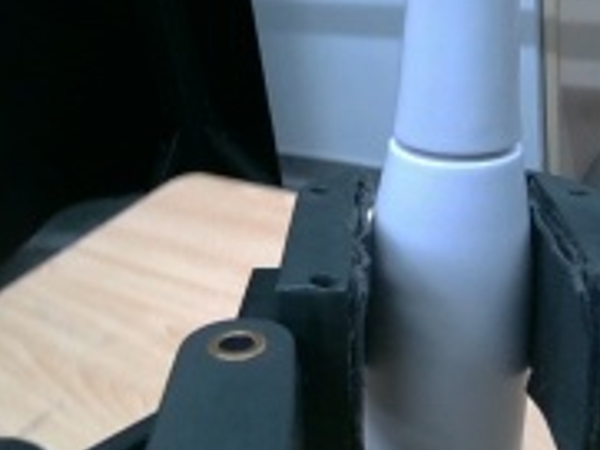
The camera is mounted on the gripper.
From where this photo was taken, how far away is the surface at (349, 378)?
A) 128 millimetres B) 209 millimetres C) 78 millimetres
C) 78 millimetres
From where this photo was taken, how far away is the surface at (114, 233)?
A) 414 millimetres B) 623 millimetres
B) 623 millimetres
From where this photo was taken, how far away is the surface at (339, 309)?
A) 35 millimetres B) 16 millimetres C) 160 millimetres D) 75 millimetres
D) 75 millimetres
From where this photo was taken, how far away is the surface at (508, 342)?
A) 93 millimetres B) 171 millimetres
A) 93 millimetres
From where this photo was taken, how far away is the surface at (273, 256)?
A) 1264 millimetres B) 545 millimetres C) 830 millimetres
B) 545 millimetres
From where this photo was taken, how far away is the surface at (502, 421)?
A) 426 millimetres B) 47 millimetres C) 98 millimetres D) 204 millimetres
C) 98 millimetres
